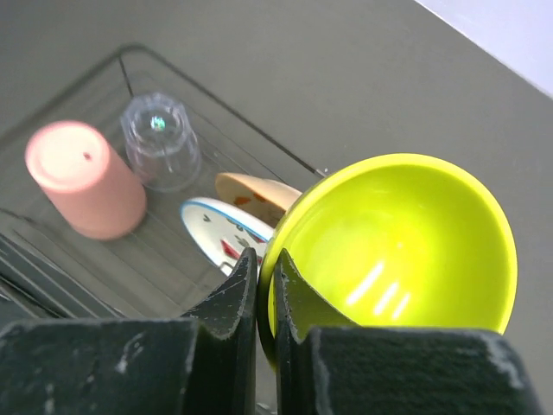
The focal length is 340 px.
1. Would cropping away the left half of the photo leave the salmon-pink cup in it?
no
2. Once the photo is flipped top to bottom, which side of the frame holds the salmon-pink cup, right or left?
left
